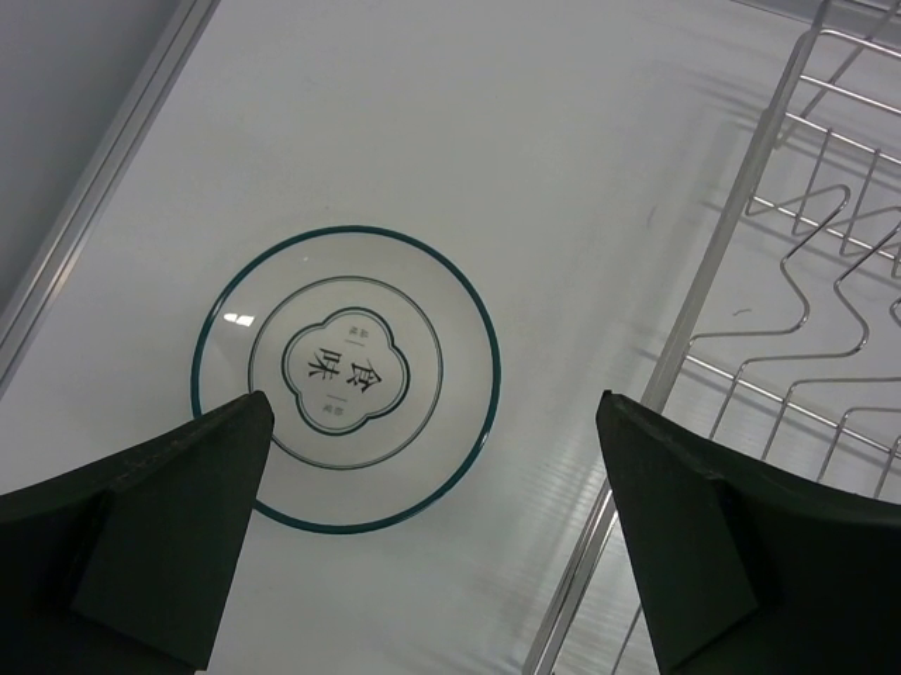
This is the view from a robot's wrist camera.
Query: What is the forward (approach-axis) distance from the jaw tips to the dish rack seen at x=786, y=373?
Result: 11.5 cm.
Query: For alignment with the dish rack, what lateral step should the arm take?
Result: Right: 21.0 cm.
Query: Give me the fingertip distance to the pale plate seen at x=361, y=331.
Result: 20.2 cm.
